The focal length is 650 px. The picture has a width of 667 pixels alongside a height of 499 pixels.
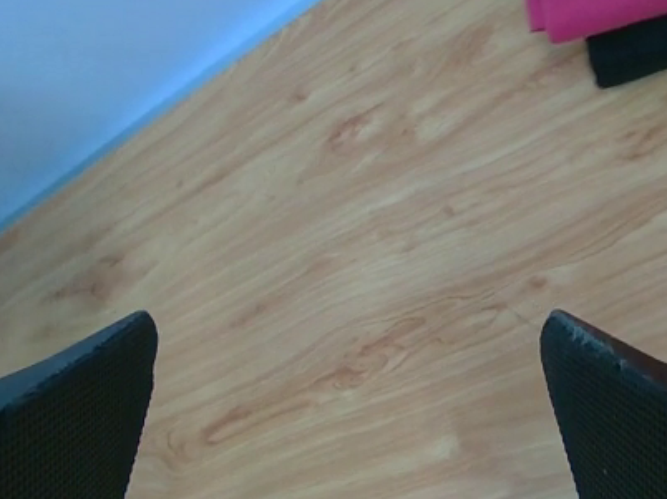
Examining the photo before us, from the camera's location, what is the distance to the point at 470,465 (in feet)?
1.267

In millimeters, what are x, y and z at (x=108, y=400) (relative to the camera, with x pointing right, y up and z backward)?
(-43, -29, -123)

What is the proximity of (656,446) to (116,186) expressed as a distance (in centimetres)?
66.1

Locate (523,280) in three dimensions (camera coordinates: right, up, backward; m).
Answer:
(0.120, -0.020, -0.401)

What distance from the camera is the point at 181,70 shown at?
66.6cm

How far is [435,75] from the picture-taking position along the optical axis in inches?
19.19

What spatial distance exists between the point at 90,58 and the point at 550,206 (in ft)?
1.545

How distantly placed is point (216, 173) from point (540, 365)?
0.349m

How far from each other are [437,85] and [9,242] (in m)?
0.567

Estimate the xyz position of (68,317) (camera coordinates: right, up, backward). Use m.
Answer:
(-0.271, -0.070, -0.667)

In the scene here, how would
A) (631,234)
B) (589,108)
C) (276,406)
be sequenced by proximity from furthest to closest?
(276,406) → (589,108) → (631,234)

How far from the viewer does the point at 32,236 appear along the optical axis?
0.756 meters

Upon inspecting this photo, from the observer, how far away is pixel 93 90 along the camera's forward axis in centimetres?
67.1

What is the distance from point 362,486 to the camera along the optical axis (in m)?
0.422

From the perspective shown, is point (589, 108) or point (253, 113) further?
point (253, 113)

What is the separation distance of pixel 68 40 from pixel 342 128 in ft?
0.952

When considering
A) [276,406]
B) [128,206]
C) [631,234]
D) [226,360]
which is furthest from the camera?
[128,206]

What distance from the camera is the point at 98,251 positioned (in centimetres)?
67.0

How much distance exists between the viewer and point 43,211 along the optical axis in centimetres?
75.7

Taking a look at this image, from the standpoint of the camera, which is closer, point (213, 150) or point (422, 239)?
point (422, 239)

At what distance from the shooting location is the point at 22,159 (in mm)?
740

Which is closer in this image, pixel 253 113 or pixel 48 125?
pixel 253 113

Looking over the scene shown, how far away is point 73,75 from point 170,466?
0.394 m
